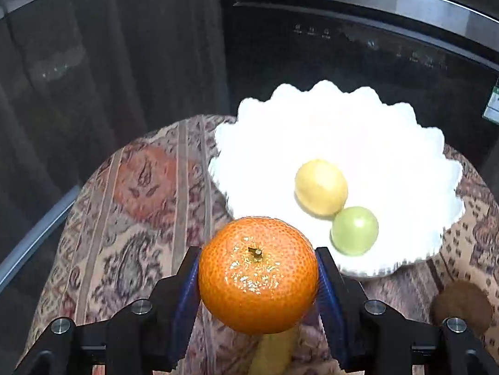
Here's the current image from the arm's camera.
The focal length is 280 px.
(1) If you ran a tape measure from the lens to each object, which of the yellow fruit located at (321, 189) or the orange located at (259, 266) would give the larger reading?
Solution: the yellow fruit
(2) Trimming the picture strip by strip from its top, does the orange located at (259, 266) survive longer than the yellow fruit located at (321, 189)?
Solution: yes
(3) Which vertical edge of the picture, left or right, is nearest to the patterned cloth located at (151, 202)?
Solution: left
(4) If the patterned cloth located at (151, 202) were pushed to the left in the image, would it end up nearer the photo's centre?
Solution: no
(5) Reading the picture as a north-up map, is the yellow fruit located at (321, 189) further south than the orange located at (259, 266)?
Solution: no
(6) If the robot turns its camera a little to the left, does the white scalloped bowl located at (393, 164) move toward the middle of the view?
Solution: no
